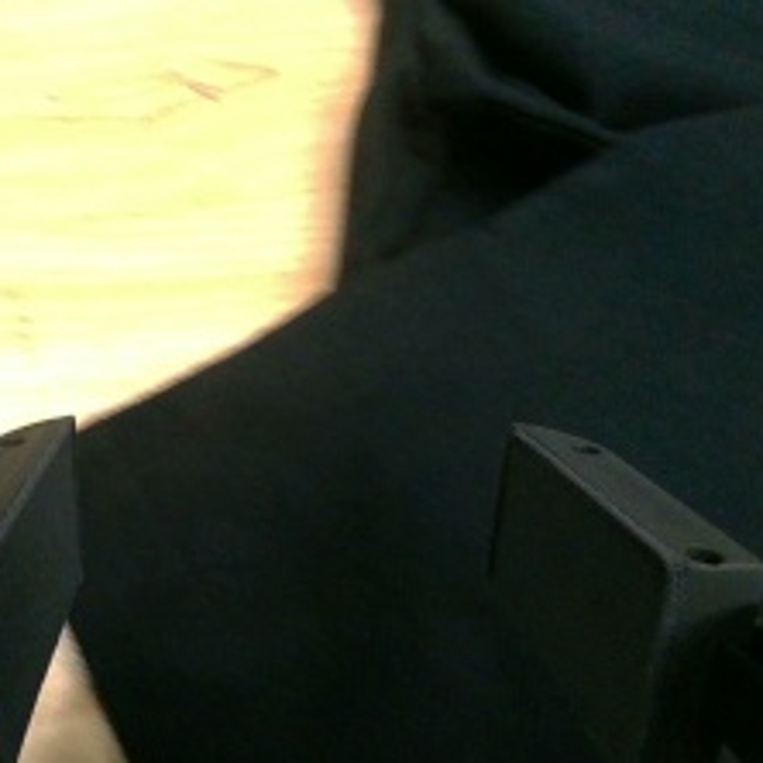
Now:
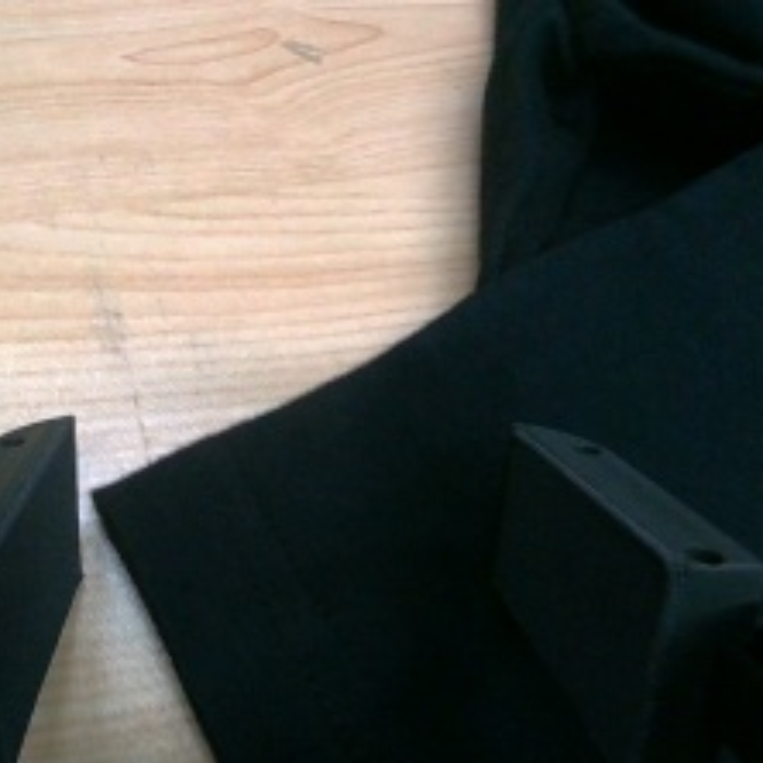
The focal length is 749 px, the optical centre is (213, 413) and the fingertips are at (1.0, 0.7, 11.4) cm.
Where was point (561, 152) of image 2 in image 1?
[413, 179]
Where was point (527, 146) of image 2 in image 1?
[381, 174]
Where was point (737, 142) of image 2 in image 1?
[556, 169]
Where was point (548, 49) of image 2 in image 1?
[403, 91]
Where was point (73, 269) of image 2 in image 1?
out of view
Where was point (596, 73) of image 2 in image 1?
[440, 112]
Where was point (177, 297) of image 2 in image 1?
[83, 305]
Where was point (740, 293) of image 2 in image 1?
[545, 294]
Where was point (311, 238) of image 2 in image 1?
[202, 254]
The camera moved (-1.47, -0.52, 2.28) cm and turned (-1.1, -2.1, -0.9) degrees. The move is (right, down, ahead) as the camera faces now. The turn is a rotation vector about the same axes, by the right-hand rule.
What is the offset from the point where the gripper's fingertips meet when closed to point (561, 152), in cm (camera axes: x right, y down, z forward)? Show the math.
Same point in image 1: (413, 179)
Lens distortion: small
With the camera's turn undone = (413, 179) rotated by (1.1, 2.1, 0.9) degrees = (448, 164)
Shift in x = 448 − 561 = -113 px
Pixels from centre = 448 − 213 = 235 px
Depth = (focal length × move right − pixels from centre × move ahead) ÷ shift = (749 × (-1.47) − 235 × 2.28) ÷ (-113) = (-1101.03 − 535.8) ÷ (-113) = -1636.83 ÷ (-113) = 14.5 cm
Right of the camera = (x − centre x) × depth ÷ focal length = (561 − 213) × 14.5 ÷ 749 = 6.7 cm
Down from the camera = (y − centre y) × depth ÷ focal length = (152 − 413) × 14.5 ÷ 749 = -5.1 cm
Offset = (right, down, depth) − fingertips = (6.7, -5.1, 14.5) − (1.0, 0.7, 11.4) = (5.7, -5.8, 3.1) cm
Between the fingers? no
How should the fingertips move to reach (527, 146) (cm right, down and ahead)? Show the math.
Same point in image 1: (381, 174)
Lens distortion: small
With the camera's turn undone = (381, 174) rotated by (1.1, 2.1, 0.9) degrees = (415, 159)
Shift in x = 415 − 527 = -112 px
Pixels from centre = 415 − 213 = 202 px
Depth = (focal length × move right − pixels from centre × move ahead) ÷ shift = (749 × (-1.47) − 202 × 2.28) ÷ (-112) = (-1101.03 − 460.56) ÷ (-112) = -1561.59 ÷ (-112) = 13.9 cm
Right of the camera = (x − centre x) × depth ÷ focal length = (527 − 213) × 13.9 ÷ 749 = 5.8 cm
Down from the camera = (y − centre y) × depth ÷ focal length = (146 − 413) × 13.9 ÷ 749 = -5.0 cm
Offset = (right, down, depth) − fingertips = (5.8, -5.0, 13.9) − (1.0, 0.7, 11.4) = (4.8, -5.7, 2.5) cm
Between the fingers? no
